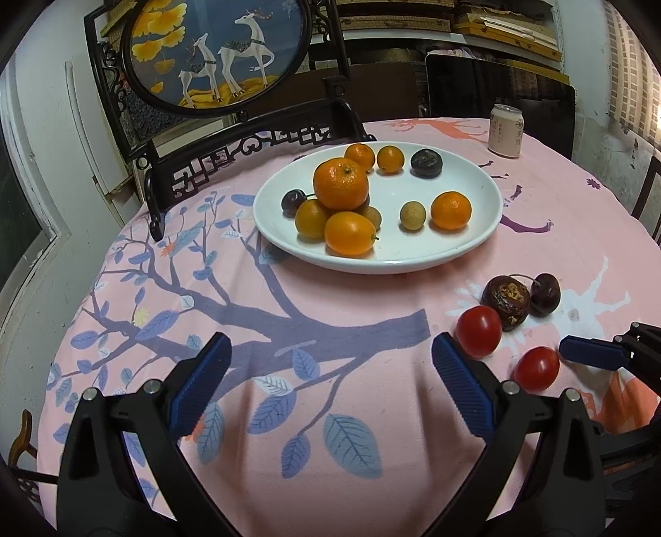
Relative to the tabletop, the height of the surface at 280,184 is 1 inch.
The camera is 6 inches above the tabletop.
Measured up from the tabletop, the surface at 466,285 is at 0 inches.
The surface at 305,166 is 1 inch above the tabletop.
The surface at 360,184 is 2 inches above the tabletop.
